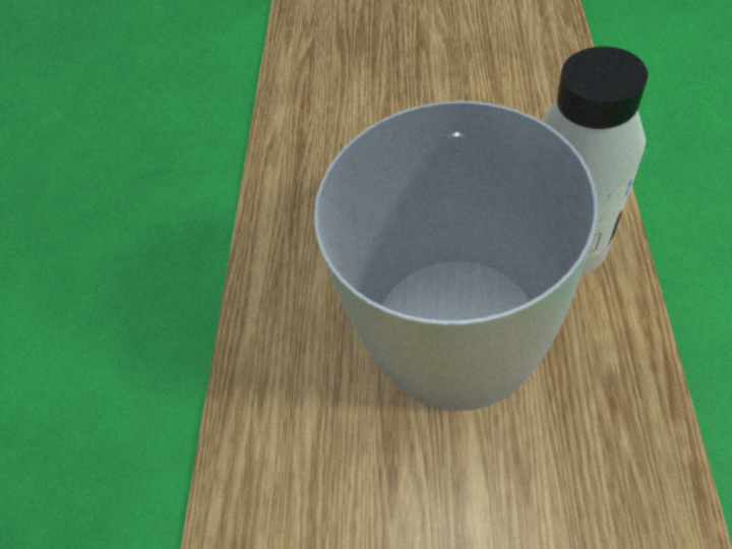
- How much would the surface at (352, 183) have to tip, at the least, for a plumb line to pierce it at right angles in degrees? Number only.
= 89
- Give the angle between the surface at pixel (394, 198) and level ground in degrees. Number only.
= 87
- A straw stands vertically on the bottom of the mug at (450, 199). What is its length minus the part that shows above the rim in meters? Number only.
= 0.10
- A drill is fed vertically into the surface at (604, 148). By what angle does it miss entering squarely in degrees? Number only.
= 68
